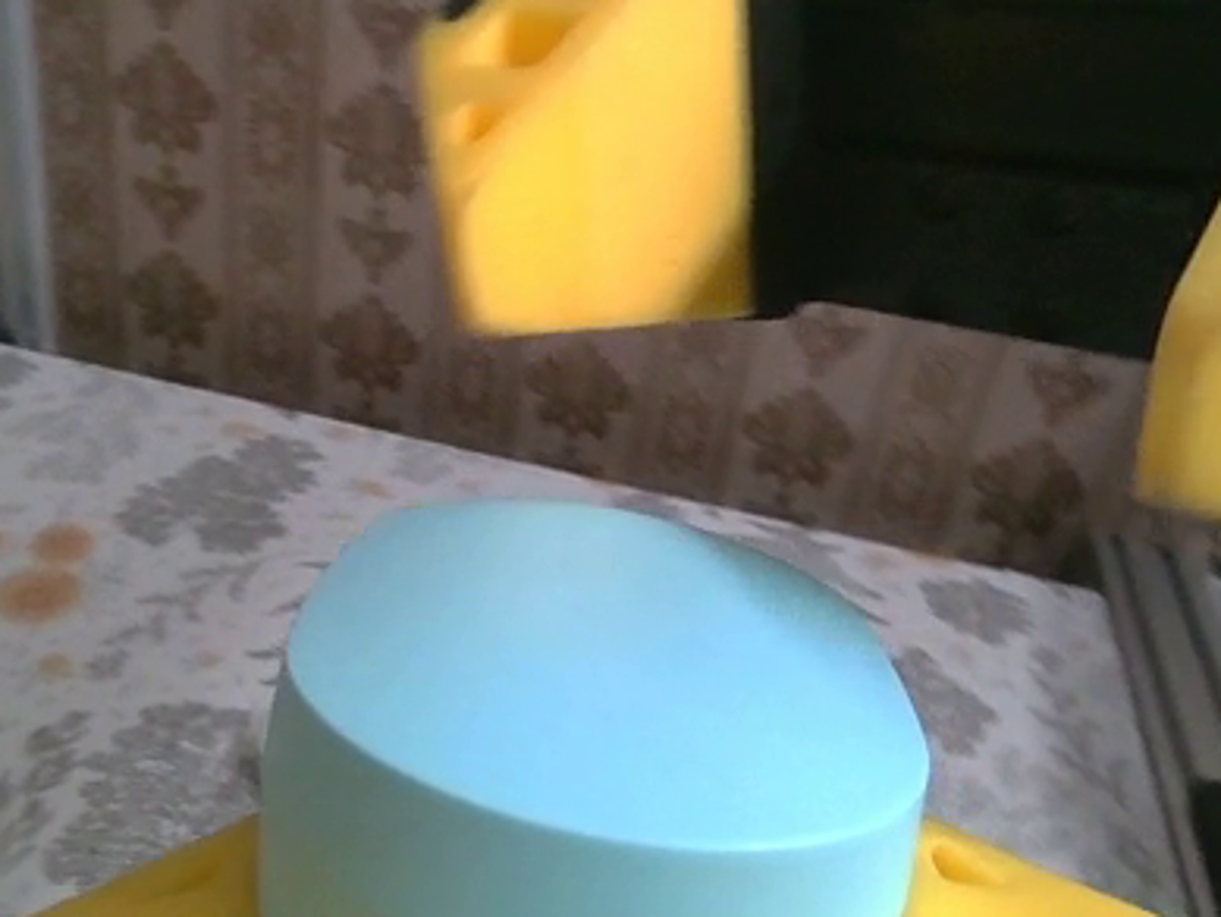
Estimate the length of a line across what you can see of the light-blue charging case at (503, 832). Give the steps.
Actual span ≈ 3.5 cm
Edge pixels: (264, 785), (898, 912)
Span in pixels = √((898 - 264)² + (912 - 785)²) = 647 px
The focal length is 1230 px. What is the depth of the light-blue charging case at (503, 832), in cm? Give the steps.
Distance from the camera = focal length × actual span / span in pixels = 1230 × 3.5 / 647 = 6.7 cm
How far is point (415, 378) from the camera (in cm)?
80.6
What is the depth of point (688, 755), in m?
0.06
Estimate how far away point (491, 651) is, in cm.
7.0
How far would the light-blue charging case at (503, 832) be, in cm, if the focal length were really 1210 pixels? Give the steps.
Distance from the camera = focal length × actual span / span in pixels = 1210 × 3.5 / 647 = 6.5 cm
